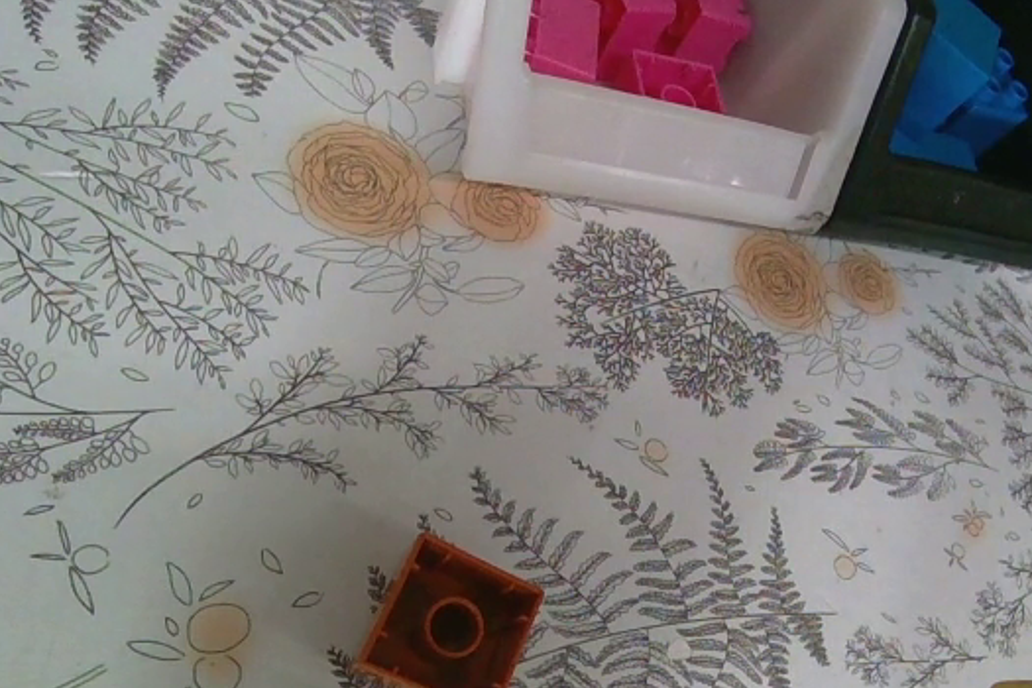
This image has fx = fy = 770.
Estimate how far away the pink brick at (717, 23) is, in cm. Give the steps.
Actual size ≈ 2.6 cm
Edges: (673, 23), (749, 23)
Apparent size = 749 - 673 = 76 px
Distance from the camera = focal length * actual size / apparent size = 770 * 2.6 / 76 = 26.3 cm
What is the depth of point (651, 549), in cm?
21.8
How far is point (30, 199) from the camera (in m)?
0.183
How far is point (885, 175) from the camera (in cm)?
24.8
